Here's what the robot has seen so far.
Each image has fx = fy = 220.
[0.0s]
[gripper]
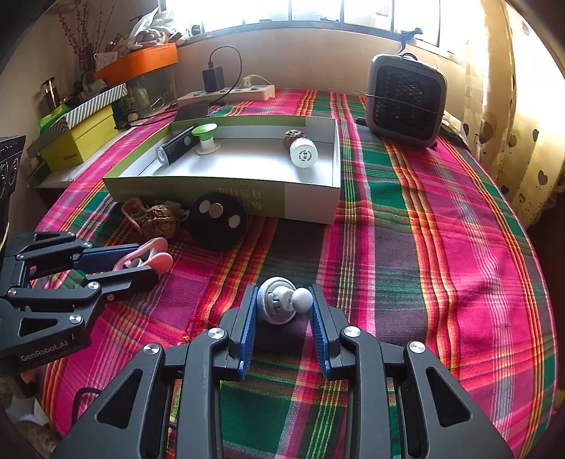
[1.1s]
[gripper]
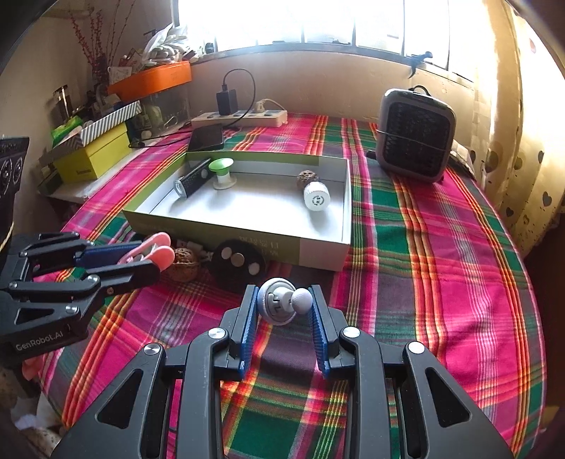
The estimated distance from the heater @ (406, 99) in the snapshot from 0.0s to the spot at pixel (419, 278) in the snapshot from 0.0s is 24.5 centimeters.
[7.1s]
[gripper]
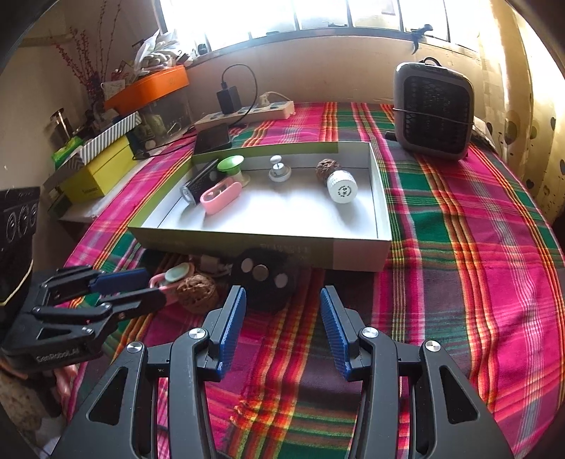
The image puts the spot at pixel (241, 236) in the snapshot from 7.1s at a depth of 14.9 centimeters.
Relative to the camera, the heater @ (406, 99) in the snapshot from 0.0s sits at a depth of 21.6 centimeters.
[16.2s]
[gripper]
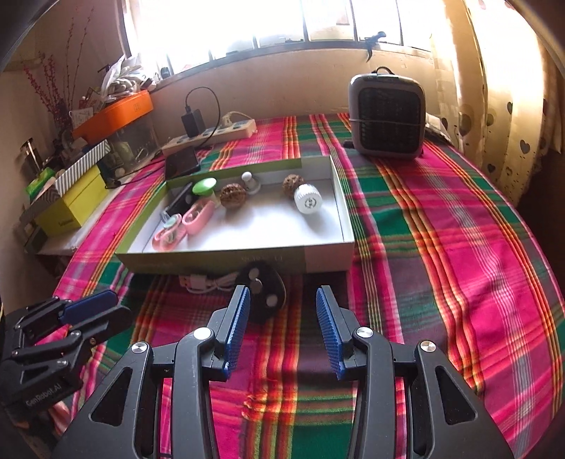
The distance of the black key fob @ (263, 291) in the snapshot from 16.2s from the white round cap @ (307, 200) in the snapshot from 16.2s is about 10.7 centimeters.
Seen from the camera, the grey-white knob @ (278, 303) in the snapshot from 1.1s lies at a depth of 10.8 centimeters.
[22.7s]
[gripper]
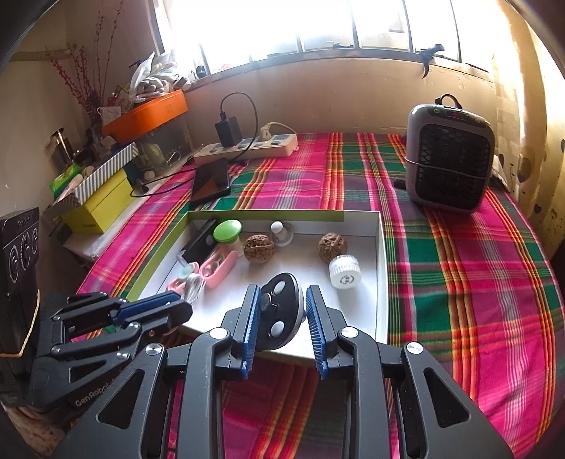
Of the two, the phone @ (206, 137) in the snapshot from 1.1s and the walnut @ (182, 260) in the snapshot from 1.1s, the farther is the phone.
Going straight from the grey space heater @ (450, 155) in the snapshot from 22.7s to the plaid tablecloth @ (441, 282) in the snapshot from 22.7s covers 14.1 centimeters.
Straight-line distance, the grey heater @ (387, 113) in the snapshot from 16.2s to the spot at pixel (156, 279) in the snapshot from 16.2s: 36.1 centimeters.
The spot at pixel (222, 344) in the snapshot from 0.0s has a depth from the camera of 7.4 centimeters.
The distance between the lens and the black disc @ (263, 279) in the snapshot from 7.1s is 13.9 centimeters.
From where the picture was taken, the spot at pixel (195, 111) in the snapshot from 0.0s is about 37.4 centimeters away.
